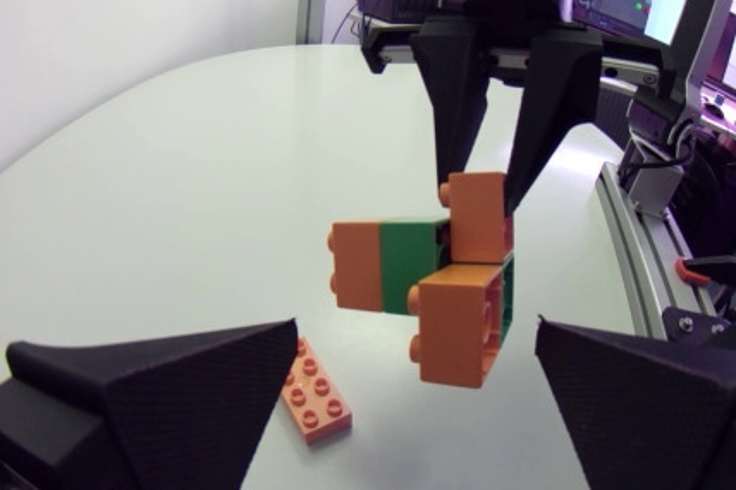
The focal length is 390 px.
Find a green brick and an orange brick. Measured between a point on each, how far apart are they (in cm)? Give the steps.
Green brick: pixel (411, 238), depth ~ 13.3 cm
Orange brick: pixel (313, 401), depth ~ 20.6 cm
Difference across the image ~ 11.3 cm
Depth difference = 20.6 - 13.3 = 7.3 cm
Total distance = sqrt(difference across the image**2 + depth difference**2) = sqrt(11.3**2 + 7.3**2) = 13.5 cm
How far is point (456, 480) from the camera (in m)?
0.195
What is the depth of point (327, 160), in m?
0.456
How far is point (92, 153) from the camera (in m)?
0.405
